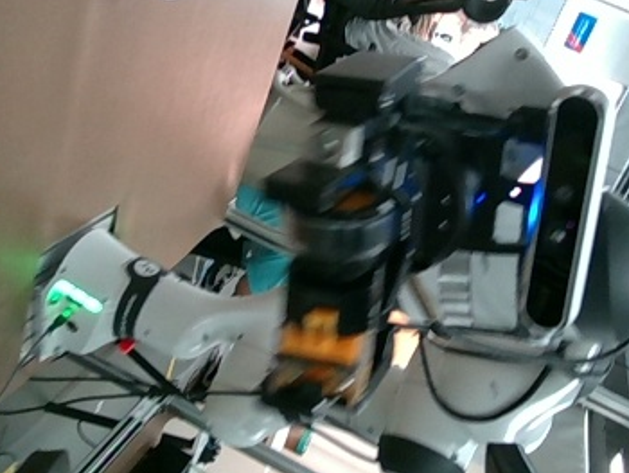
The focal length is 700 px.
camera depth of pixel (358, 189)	32.3 cm
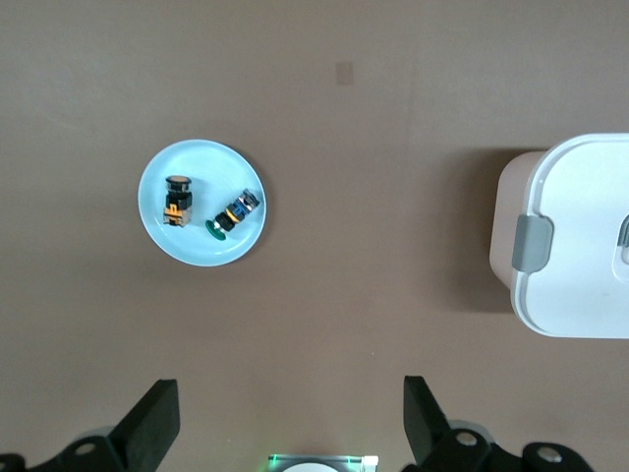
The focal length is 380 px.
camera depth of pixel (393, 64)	52.1 cm
